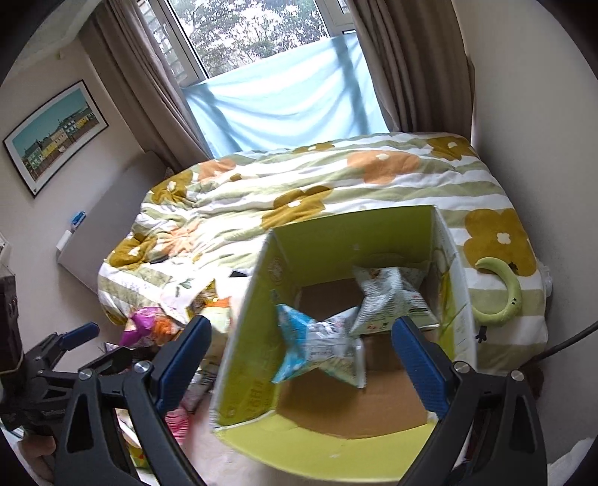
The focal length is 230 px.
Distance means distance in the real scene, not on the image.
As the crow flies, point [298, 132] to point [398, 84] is 29.3 in.
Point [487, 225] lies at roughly 20.5 in from the camera.
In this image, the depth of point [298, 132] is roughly 54.8 in.
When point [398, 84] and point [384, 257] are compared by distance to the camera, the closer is point [384, 257].
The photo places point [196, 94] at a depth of 47.4 in.
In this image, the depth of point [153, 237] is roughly 41.4 in.
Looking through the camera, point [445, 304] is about 9.2 in away.
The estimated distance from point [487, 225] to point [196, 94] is 70.5 in.
